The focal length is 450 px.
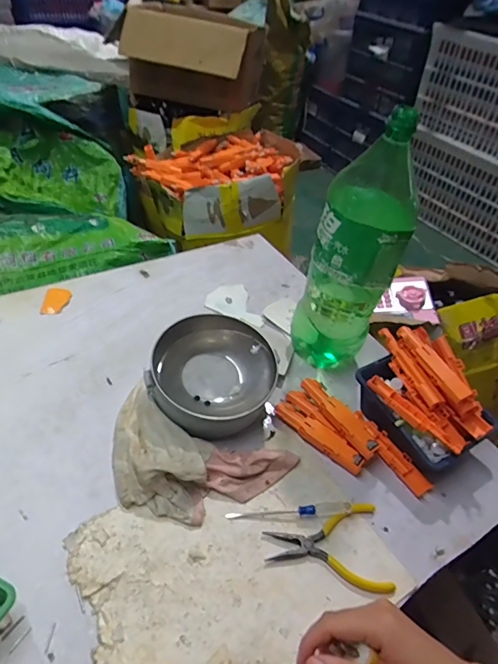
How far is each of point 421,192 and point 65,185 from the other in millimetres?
1518

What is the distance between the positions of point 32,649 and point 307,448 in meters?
0.314

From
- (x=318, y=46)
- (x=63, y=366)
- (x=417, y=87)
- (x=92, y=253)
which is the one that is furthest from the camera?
(x=318, y=46)

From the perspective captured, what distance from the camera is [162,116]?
3.427 feet

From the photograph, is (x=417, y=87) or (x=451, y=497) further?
(x=417, y=87)

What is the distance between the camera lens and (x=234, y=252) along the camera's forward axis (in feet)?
2.613

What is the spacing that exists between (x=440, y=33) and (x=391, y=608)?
177.2 cm

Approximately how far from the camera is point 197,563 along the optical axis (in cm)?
42.0

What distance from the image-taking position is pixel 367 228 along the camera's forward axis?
0.464 metres

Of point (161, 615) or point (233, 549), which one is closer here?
point (161, 615)

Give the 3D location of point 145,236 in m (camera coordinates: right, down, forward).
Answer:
(-0.183, -0.168, 0.794)

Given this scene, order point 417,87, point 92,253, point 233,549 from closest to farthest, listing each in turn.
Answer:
point 233,549
point 92,253
point 417,87

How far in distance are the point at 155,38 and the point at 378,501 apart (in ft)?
3.334

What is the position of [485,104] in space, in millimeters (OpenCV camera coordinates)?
(739, -711, 1407)

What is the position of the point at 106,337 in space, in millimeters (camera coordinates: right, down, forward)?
(-197, 8, 623)

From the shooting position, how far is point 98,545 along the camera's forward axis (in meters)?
0.422

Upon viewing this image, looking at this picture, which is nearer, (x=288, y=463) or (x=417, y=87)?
(x=288, y=463)

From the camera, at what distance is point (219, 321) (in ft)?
1.817

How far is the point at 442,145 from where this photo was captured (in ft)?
5.686

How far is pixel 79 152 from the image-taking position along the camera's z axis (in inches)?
38.25

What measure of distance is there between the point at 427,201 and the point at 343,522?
1.758 metres

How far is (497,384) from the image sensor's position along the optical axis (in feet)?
2.338

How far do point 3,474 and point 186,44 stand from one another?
92.9 centimetres
